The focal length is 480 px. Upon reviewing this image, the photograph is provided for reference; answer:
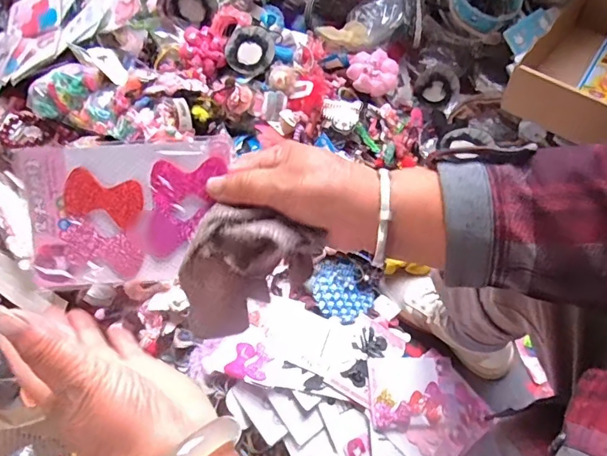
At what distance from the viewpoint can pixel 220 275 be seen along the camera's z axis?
331 mm

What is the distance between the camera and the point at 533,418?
1.242 ft

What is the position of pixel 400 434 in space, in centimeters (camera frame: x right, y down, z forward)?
(14.1, 30.3, 69.6)

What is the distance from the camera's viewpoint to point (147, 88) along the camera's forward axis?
0.835m

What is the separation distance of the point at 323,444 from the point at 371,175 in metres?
0.512

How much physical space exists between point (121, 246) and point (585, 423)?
0.987 ft

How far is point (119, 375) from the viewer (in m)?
0.245

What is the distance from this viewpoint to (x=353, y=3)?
1112 millimetres

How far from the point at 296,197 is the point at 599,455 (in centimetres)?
21.1

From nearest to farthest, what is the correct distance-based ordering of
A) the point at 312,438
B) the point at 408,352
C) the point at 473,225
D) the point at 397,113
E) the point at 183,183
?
the point at 473,225 < the point at 183,183 < the point at 312,438 < the point at 408,352 < the point at 397,113

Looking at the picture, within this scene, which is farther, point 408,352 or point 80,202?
point 408,352

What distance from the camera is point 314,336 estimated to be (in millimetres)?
735

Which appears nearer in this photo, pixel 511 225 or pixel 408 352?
pixel 511 225

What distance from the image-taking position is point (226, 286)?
0.334 metres

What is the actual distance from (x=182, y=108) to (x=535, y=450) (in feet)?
2.335

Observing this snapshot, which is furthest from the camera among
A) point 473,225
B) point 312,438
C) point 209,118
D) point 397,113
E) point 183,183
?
point 397,113

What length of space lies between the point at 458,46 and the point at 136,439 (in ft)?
3.401

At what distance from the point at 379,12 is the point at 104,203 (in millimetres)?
944

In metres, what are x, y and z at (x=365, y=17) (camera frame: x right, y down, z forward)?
(0.143, -0.483, 1.091)

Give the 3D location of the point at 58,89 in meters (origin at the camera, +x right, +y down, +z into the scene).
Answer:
(-0.421, -0.237, 0.818)

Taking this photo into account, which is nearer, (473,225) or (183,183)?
(473,225)

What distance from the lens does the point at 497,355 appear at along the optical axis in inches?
28.17

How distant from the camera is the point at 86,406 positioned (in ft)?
0.764
